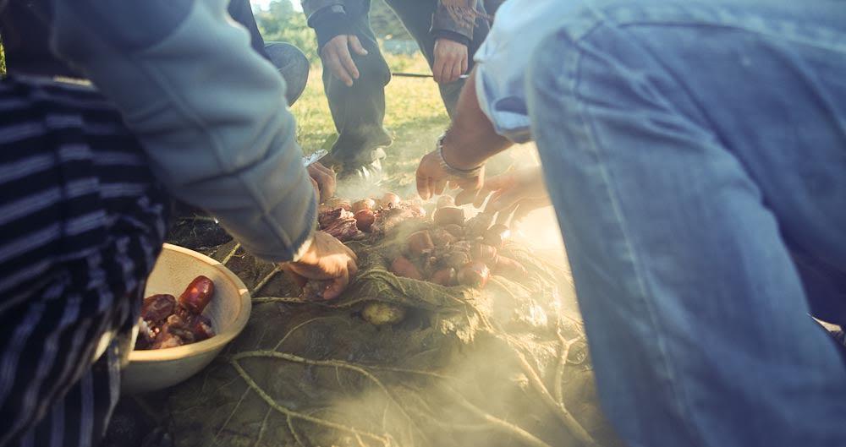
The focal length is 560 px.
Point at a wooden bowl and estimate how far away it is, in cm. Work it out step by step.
Location: (218, 311)
Edges: (152, 390), (218, 262)
Size in pixels = sqrt((218 - 152)^2 + (390 - 262)^2) = 144 px
Real size ≈ 24.0 cm
Depth = focal length * real size / size in pixels = 560 * 24.0 / 144 = 93.3 cm
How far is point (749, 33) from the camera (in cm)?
53.0
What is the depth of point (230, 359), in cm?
91.9
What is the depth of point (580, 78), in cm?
55.9
